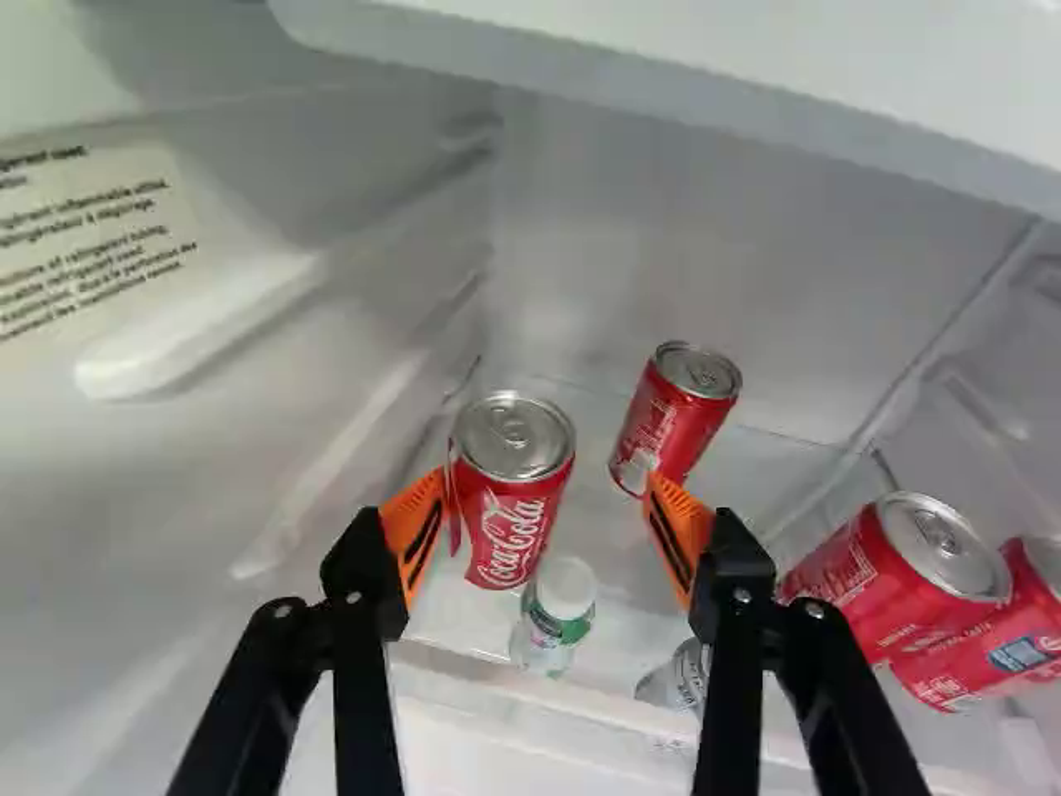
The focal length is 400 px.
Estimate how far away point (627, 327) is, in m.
0.35
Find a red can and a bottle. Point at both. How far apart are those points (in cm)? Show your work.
Red can: at (509, 440), depth: about 17.2 cm
Bottle: at (554, 622), depth: about 26.6 cm
Gap in the image plane: about 13.0 cm
Depth gap = 26.6 - 17.2 = 9.4 cm
Straight-line distance = sqrt(gap in the image plane^2 + depth gap^2) = sqrt(13.0^2 + 9.4^2) = 16.0 cm
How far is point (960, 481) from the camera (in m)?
0.28
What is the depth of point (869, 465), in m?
0.36
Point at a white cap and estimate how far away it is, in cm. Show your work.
Location: (566, 584)
Edge pixels: (536, 587), (595, 587)
Span in the image = 595 - 536 = 59 px
Real span: about 4.0 cm
Depth = focal length * real span / span in the image = 400 * 4.0 / 59 = 27.1 cm
